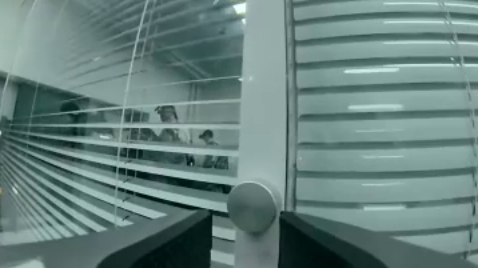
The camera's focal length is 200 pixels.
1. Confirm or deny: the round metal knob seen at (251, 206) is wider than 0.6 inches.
yes
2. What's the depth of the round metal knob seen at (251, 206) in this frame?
11.2 centimetres
